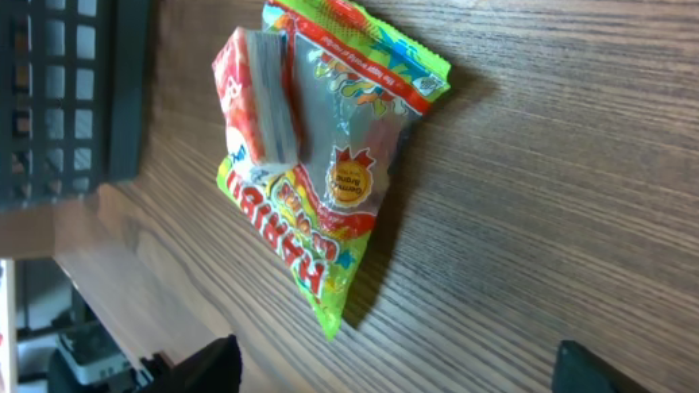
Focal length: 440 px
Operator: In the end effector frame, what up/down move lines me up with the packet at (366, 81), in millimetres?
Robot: Nudge it 37 mm up.
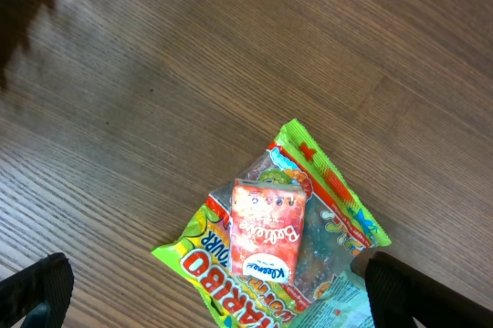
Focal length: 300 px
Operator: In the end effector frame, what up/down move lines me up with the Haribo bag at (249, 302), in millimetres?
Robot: Nudge it 141 mm down.
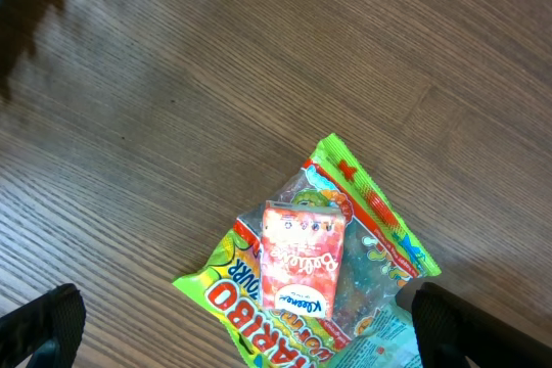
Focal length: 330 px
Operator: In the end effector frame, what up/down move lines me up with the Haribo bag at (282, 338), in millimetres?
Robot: Nudge it 142 mm down.
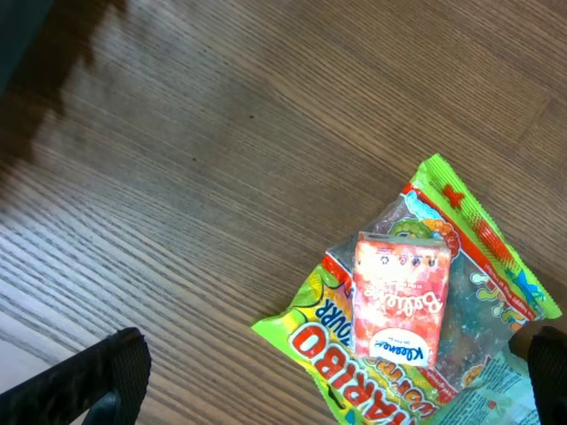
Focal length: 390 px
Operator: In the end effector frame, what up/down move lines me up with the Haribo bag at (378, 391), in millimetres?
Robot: Nudge it 142 mm down.
